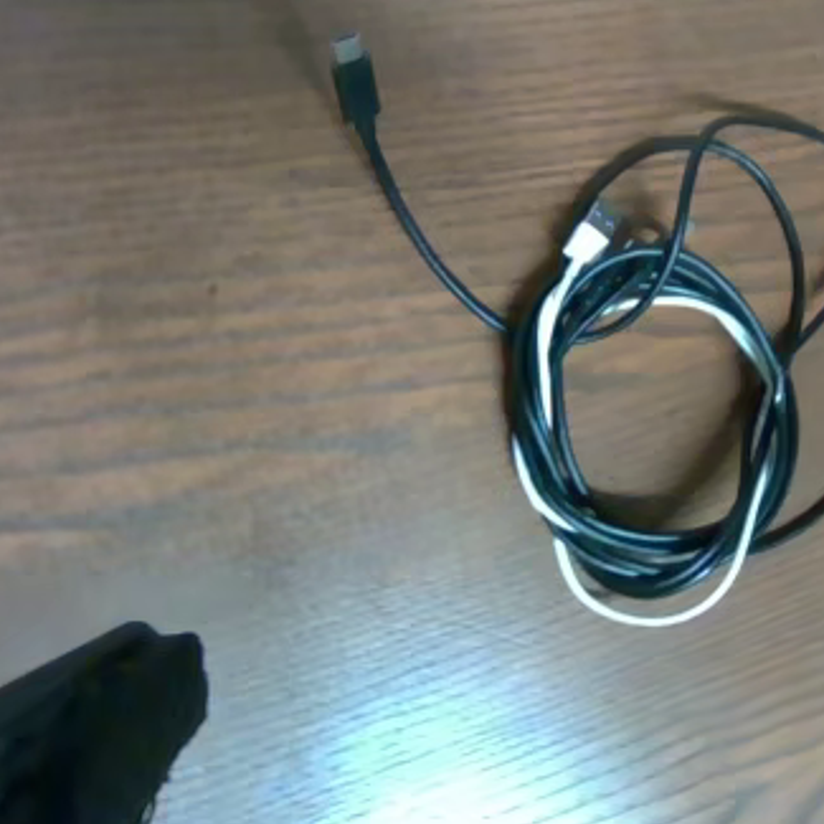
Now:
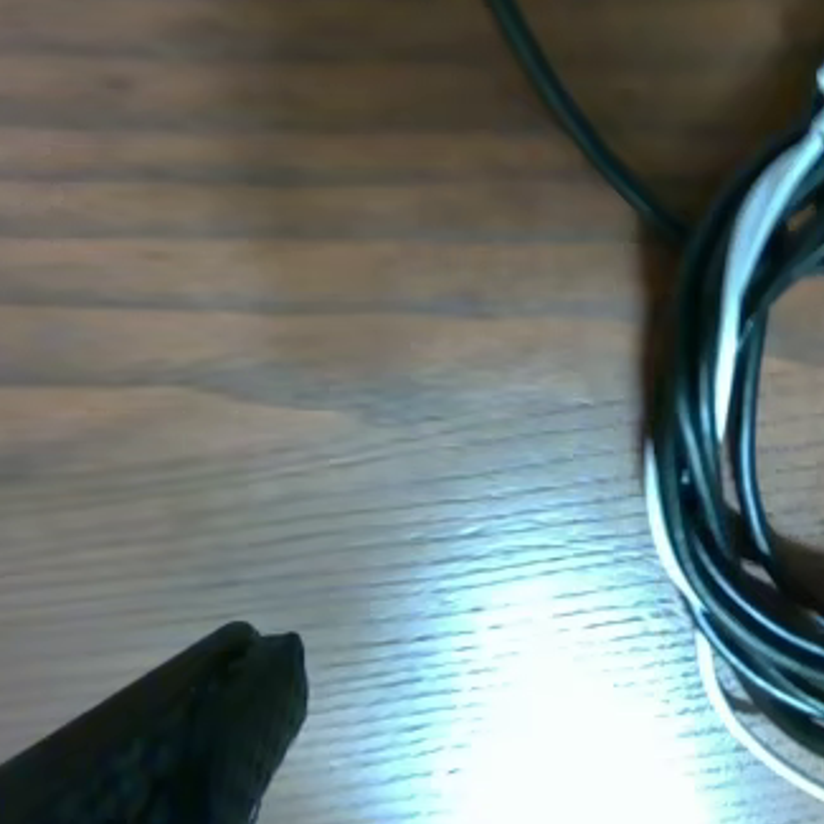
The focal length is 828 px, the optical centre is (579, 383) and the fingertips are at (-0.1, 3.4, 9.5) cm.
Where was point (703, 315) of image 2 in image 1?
[530, 366]
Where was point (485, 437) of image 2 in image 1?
[425, 455]
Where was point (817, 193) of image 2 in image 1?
[571, 303]
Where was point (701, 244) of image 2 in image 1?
[522, 338]
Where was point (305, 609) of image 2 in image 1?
[332, 571]
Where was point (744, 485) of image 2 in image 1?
[568, 463]
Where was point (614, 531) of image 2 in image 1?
[502, 497]
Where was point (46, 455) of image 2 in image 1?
[179, 499]
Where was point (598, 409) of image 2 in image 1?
[483, 431]
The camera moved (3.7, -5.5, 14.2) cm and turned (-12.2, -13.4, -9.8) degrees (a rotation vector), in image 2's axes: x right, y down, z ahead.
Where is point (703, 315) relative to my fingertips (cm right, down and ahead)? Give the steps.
Same point in image 1: (530, 366)
Lens distortion: small
Without the rotation = (530, 366) rotated by (12.2, 13.4, 9.8) degrees = (746, 193)
Disparity in y = 193 - 315 = -122 px
Pixels from centre = 193 - 383 = -190 px
Depth = (focal length * move down - pixels from centre * move ahead) / disparity = (828 * (-5.5) - (-190) * 14.2) / (-122) = (-4554 - (-2698)) / (-122) = -1856 / (-122) = 15.2 cm
Right of the camera = (x - centre x) * depth / focal length = (703 - 579) * 15.2 / 828 = 2.3 cm
Down from the camera = (y - centre y) * depth / focal length = (315 - 383) * 15.2 / 828 = -1.2 cm
From the fingertips = (right, down, depth) - fingertips = (2.3, -1.2, 15.2) - (-0.1, 3.4, 9.5) = (2.4, -4.6, 5.7) cm
Between the fingers? no
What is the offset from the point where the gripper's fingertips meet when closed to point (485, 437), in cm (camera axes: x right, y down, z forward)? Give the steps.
Same point in image 1: (425, 455)
Lens distortion: small
Without the rotation = (425, 455) rotated by (12.2, 13.4, 9.8) degrees = (625, 268)
Disparity in y = 268 - 437 = -169 px
Pixels from centre = 268 - 383 = -115 px
Depth = (focal length * move down - pixels from centre * move ahead) / disparity = (828 * (-5.5) - (-115) * 14.2) / (-169) = (-4554 - (-1633)) / (-169) = -2921 / (-169) = 17.3 cm
Right of the camera = (x - centre x) * depth / focal length = (485 - 579) * 17.3 / 828 = -2.0 cm
Down from the camera = (y - centre y) * depth / focal length = (437 - 383) * 17.3 / 828 = 1.1 cm
From the fingertips = (right, down, depth) - fingertips = (-2.0, 1.1, 17.3) - (-0.1, 3.4, 9.5) = (-1.9, -2.3, 7.8) cm
Between the fingers? no
